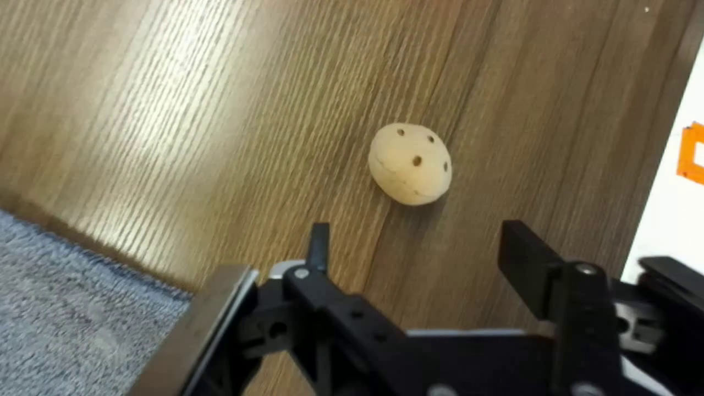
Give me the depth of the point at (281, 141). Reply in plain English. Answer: Along the camera's viewing axis, the point at (281, 141) is 23.8 cm out.
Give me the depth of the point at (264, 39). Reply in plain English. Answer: Along the camera's viewing axis, the point at (264, 39) is 23.6 cm out.
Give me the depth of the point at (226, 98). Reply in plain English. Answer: Along the camera's viewing axis, the point at (226, 98) is 23.3 cm out.
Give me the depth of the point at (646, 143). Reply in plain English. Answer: Along the camera's viewing axis, the point at (646, 143) is 27.1 cm out.
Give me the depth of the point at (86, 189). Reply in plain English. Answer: Along the camera's viewing axis, the point at (86, 189) is 22.2 cm out.
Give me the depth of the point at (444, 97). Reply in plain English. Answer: Along the camera's viewing axis, the point at (444, 97) is 25.2 cm out.
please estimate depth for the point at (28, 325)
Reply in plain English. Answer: The distance between the camera and the point at (28, 325) comes out to 21.0 cm.
